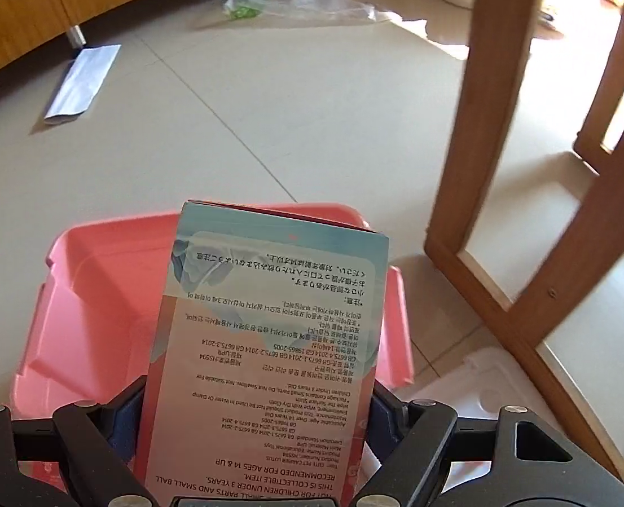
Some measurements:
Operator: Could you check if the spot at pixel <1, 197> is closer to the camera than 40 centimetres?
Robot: No
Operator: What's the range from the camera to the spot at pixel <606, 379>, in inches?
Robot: Around 15.3 inches
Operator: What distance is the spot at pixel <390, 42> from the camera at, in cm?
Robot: Around 78.0 centimetres
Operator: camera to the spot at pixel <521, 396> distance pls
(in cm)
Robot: Around 36.9 centimetres
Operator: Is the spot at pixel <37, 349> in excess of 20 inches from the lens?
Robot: No
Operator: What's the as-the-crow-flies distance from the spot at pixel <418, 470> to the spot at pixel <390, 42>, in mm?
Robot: Around 867 millimetres
